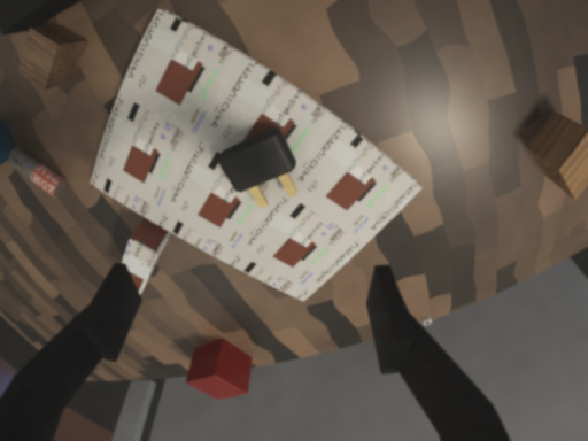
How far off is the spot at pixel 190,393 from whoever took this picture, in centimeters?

68.8 centimeters

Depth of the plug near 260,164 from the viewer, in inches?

7.1 inches

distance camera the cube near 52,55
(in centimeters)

12.6 centimeters

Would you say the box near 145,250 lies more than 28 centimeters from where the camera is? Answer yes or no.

no

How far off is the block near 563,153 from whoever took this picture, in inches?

6.0 inches

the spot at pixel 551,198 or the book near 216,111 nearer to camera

the book near 216,111

